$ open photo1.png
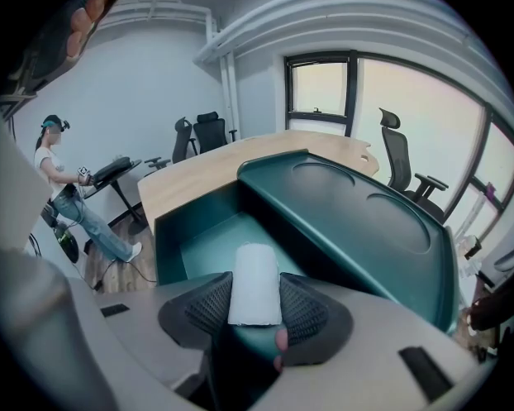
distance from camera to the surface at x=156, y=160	1.31 m
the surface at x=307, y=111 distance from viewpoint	1.40 m
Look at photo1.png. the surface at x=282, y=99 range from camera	1.39 m
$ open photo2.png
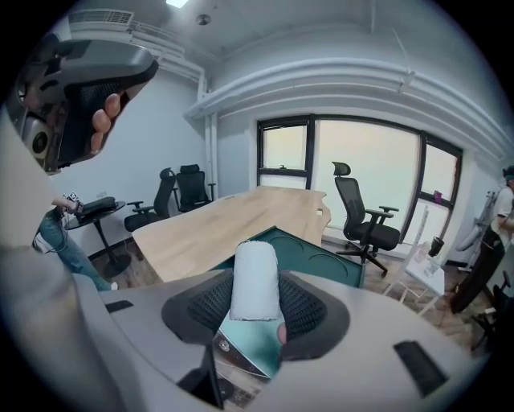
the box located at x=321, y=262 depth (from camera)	0.22 m
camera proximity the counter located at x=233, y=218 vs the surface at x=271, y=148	the counter located at x=233, y=218
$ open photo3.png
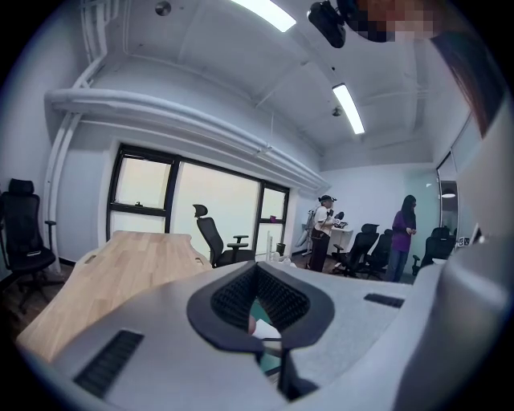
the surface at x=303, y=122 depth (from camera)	2.46 m
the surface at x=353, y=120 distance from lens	1.49 m
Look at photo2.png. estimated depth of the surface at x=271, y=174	2.05 m
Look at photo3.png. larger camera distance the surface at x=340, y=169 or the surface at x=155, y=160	the surface at x=340, y=169
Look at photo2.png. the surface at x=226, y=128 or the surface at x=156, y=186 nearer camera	the surface at x=156, y=186
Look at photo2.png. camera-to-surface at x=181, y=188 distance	1.73 m
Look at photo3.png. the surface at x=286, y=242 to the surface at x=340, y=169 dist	2.53 m
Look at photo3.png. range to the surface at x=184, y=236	1.14 m
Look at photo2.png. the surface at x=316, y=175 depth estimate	1.72 m
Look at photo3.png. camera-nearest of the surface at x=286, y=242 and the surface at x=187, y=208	the surface at x=187, y=208
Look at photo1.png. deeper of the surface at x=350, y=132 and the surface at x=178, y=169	the surface at x=350, y=132
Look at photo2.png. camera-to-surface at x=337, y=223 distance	1.74 m
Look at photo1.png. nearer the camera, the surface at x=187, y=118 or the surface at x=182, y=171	the surface at x=182, y=171
